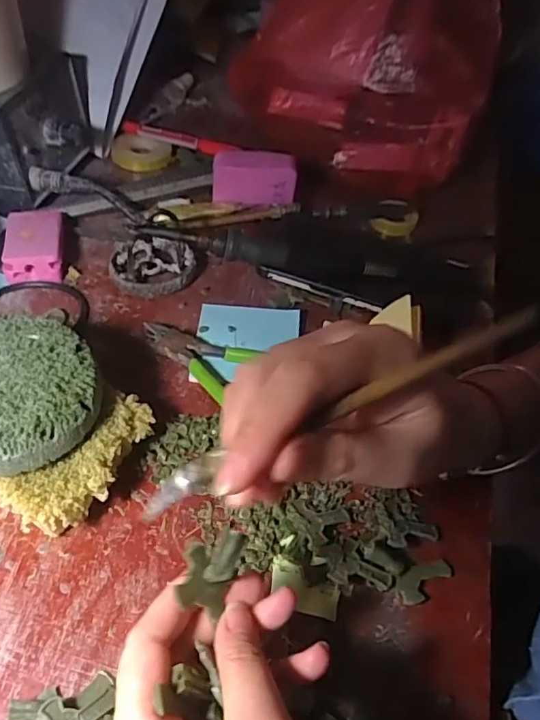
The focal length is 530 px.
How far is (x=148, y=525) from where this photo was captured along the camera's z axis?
29.3cm

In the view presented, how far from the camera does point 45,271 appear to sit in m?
0.430

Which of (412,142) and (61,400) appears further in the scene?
(412,142)

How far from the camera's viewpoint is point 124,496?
0.305 meters

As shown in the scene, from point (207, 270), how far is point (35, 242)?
140 mm

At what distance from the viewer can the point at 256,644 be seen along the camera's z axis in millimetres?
191

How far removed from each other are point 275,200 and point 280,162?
3.1cm

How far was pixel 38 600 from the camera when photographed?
0.252 metres

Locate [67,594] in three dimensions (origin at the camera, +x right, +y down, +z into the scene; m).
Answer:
(-0.111, 0.128, 0.257)

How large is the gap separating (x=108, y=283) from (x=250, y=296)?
11.6cm

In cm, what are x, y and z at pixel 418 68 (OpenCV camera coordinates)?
(12.0, -23.6, 54.4)

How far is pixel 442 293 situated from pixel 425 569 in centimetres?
24.4

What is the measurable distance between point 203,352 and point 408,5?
35.9 cm

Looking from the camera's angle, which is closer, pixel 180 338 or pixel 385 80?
pixel 180 338

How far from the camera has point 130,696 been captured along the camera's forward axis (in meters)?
0.162

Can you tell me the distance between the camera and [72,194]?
48.4cm

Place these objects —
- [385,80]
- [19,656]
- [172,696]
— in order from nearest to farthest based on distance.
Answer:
[172,696] → [19,656] → [385,80]

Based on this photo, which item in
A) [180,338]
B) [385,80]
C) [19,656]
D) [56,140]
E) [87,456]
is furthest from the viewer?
[385,80]

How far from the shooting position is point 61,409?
27.6 centimetres

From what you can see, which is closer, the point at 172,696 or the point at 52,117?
the point at 172,696

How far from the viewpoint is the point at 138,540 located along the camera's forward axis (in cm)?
28.6

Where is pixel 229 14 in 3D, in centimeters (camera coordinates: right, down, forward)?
(-6.3, -42.9, 81.0)

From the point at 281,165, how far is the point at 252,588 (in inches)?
15.00
